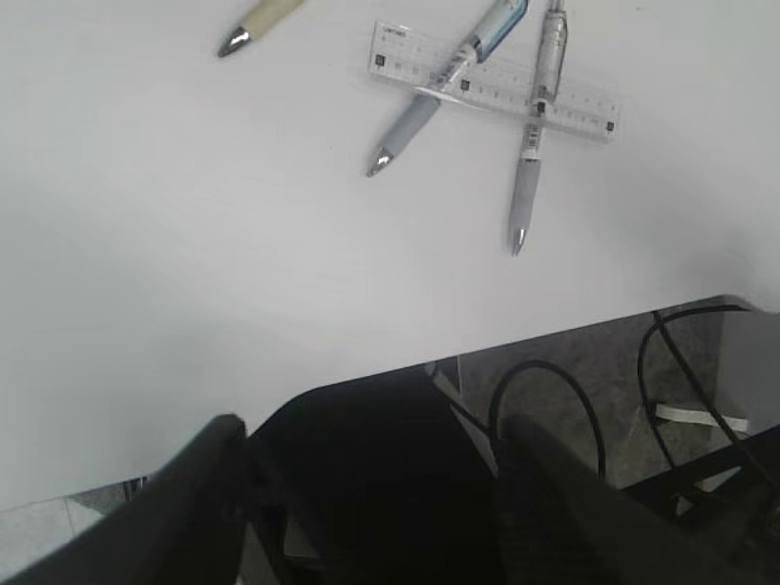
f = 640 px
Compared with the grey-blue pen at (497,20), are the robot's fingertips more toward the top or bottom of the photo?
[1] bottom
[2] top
[1]
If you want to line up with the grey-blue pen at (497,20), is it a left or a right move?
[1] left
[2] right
[2]
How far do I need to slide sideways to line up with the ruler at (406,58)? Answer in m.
0.019 m to the right
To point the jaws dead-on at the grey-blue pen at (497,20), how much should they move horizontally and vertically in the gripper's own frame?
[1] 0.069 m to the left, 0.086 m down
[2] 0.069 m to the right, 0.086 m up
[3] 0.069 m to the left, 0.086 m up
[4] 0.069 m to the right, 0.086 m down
[2]
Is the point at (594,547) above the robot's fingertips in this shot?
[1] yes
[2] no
[2]
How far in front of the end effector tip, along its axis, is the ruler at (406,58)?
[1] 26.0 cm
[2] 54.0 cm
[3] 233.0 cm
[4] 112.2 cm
[1]
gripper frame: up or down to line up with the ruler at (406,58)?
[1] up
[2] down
[1]
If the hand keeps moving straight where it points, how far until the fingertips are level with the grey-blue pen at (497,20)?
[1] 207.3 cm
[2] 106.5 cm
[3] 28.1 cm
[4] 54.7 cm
[3]
